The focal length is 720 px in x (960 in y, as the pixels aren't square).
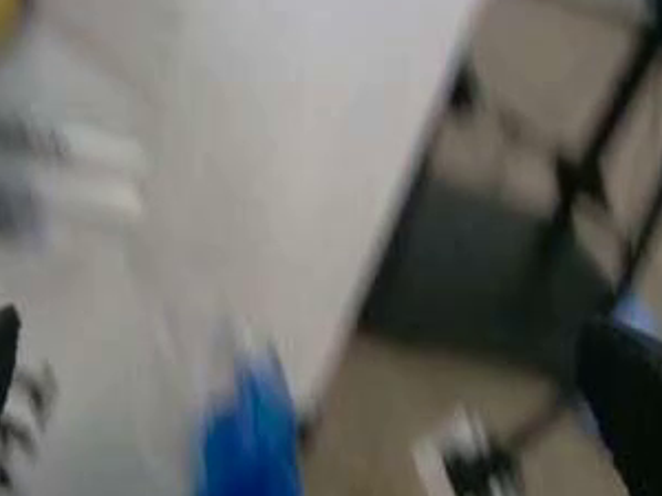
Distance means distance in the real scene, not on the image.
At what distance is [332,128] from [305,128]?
0.035 meters

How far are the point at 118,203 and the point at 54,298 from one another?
0.072 metres

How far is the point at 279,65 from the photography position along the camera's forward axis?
612mm

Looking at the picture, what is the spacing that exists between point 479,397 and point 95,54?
880mm

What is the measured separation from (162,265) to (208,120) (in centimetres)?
11.1

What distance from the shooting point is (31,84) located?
0.452 metres

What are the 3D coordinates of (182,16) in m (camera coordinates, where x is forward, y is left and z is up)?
(0.525, 0.109, 0.125)

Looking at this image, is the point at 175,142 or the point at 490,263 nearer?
the point at 175,142

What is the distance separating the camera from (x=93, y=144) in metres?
0.486

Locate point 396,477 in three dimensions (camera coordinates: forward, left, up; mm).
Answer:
(978, -86, -234)

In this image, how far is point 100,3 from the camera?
445 mm

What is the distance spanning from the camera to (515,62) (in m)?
2.474

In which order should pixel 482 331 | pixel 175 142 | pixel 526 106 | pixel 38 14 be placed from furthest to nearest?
pixel 526 106, pixel 482 331, pixel 175 142, pixel 38 14

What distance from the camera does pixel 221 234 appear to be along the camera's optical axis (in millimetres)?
664

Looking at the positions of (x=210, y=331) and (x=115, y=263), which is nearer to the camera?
(x=115, y=263)

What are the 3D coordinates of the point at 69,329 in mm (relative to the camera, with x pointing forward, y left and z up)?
(529, 200, -47)

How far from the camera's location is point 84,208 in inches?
19.75

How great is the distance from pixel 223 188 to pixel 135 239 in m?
0.088

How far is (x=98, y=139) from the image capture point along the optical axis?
487 mm

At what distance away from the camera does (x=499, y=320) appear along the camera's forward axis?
1.344 m

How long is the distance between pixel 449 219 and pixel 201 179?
982 mm

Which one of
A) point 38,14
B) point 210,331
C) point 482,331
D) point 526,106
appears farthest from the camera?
point 526,106

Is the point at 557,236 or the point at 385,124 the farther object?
the point at 557,236
